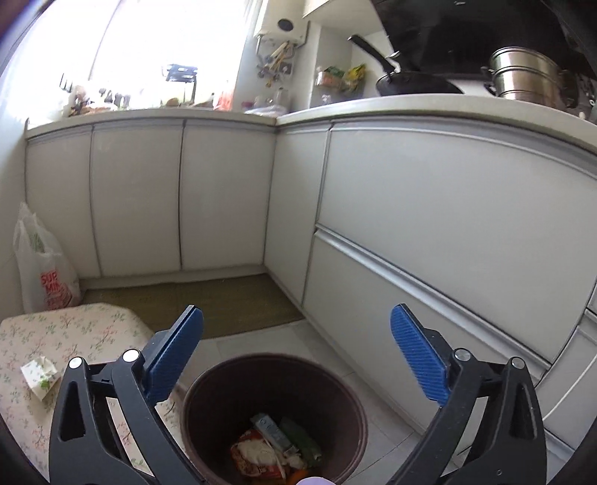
### Where in the image can you see the bin? Answer in JSON.
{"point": [276, 414]}

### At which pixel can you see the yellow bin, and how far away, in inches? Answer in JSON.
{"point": null, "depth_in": null}

